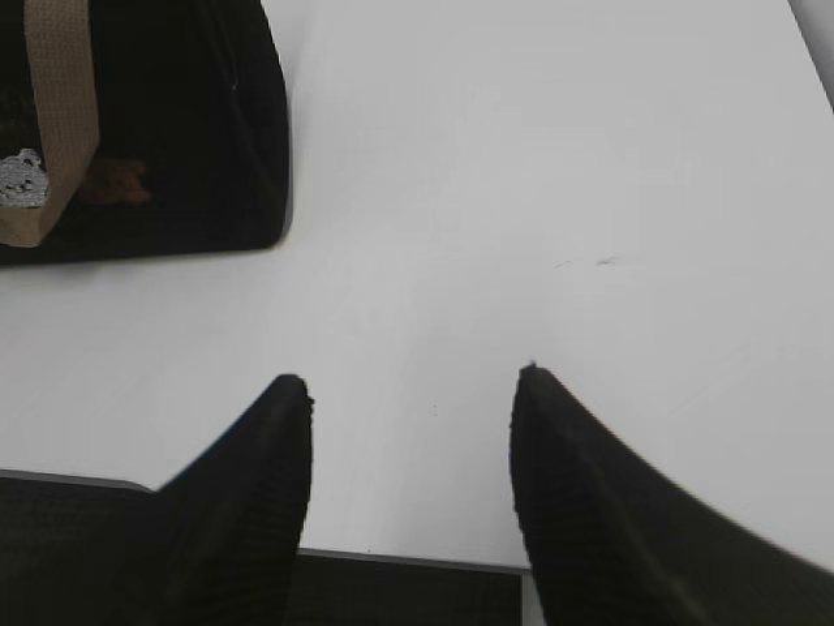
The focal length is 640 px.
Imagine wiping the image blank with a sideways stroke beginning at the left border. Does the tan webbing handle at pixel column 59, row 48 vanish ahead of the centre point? yes
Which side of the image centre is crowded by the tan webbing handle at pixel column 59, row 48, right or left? left
